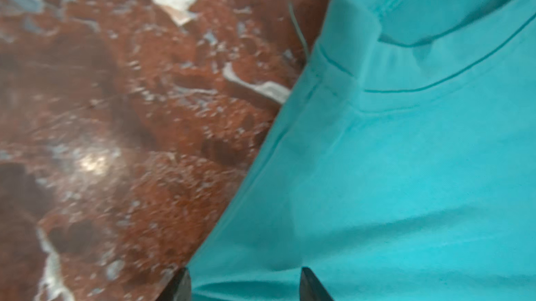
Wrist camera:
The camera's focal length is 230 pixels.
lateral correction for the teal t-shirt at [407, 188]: Right
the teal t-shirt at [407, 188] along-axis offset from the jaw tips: 20 millimeters
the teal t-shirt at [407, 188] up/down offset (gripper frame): Up by 29 millimeters
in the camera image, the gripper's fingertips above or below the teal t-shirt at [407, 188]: Below
